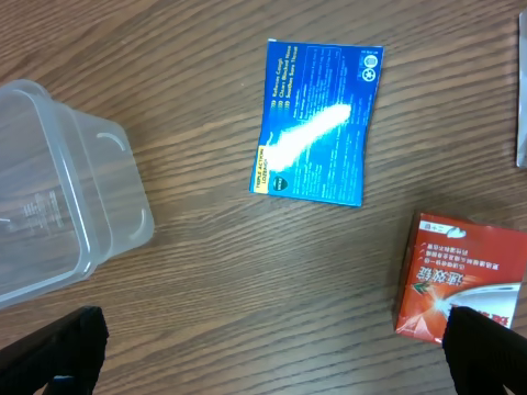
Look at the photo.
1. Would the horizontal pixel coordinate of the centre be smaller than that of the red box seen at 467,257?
yes
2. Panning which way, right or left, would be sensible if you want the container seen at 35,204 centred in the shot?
left
